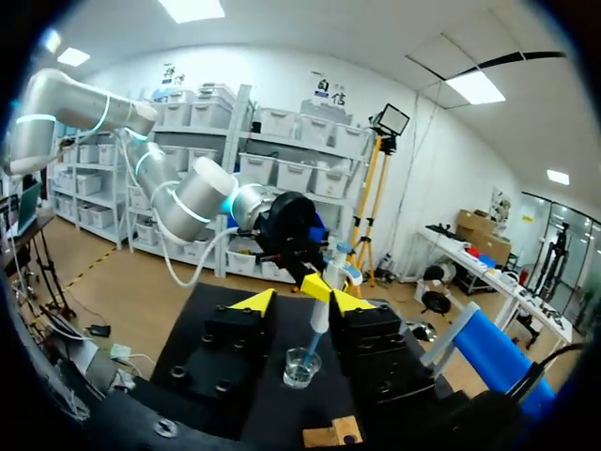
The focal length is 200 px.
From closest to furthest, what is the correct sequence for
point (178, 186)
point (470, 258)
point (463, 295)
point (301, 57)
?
point (178, 186)
point (470, 258)
point (301, 57)
point (463, 295)

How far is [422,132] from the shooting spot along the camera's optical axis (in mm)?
2131

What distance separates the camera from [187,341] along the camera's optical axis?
1.098 ft

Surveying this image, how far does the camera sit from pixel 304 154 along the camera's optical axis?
77.86 inches

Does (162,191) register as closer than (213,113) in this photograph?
Yes

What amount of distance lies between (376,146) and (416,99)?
147.1 cm

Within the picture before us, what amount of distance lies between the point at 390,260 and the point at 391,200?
0.814 meters

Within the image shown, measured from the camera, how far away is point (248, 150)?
6.314 feet

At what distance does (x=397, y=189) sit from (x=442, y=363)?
2303 mm

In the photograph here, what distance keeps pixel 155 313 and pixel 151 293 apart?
0.253 meters

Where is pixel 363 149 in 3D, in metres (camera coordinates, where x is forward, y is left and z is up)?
(1.685, -0.544, 0.638)

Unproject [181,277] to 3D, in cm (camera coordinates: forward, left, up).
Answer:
(159.0, 118.4, -56.1)

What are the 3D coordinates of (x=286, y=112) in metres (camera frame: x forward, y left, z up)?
(1.437, 0.143, 0.867)

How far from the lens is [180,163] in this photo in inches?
59.83

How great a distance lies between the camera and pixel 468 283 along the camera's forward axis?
2158 millimetres

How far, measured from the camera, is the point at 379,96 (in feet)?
6.451

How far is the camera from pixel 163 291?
4.351ft

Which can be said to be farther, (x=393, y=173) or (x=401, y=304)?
(x=393, y=173)

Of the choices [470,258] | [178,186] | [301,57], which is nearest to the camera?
[178,186]

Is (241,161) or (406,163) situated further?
(406,163)

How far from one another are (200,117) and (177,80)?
1.093 metres

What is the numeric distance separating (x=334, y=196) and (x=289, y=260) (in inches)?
57.04

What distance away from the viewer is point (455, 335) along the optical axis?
216 millimetres
